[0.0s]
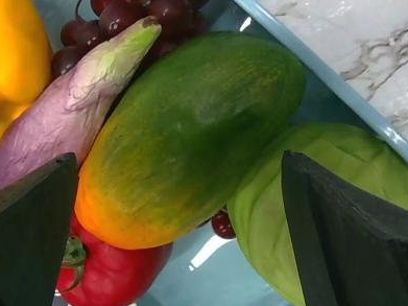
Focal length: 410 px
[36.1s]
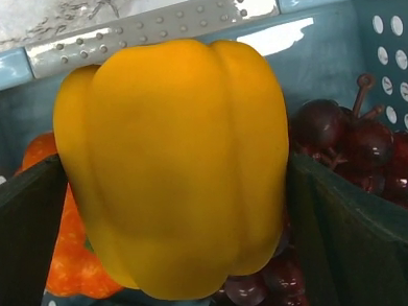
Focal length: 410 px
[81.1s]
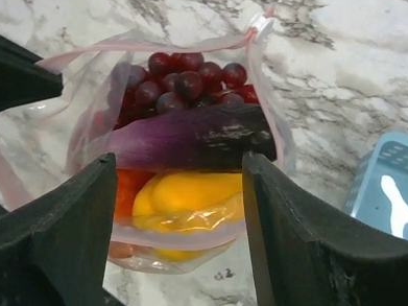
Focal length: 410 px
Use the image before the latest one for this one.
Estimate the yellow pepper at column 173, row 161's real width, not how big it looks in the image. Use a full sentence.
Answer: A gripper closing on the yellow pepper at column 173, row 161 needs an opening of about 7.0 centimetres.
